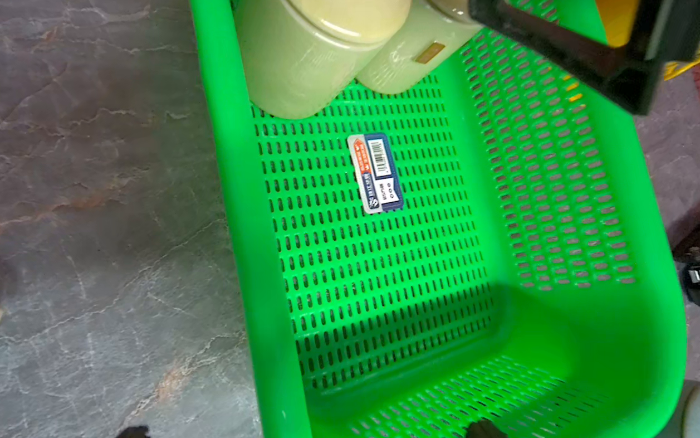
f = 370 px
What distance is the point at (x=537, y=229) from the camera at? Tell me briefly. 0.302 m, roughly.
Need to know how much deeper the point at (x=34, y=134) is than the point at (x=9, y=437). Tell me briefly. Something like 0.029 m.
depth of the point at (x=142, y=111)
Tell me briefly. 0.210 m.
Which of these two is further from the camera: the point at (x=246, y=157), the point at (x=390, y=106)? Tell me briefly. Looks like the point at (x=390, y=106).
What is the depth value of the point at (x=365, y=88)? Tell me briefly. The depth is 0.294 m.
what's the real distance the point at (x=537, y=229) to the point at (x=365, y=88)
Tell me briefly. About 0.164 m.
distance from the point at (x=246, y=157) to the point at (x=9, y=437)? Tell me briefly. About 0.164 m.
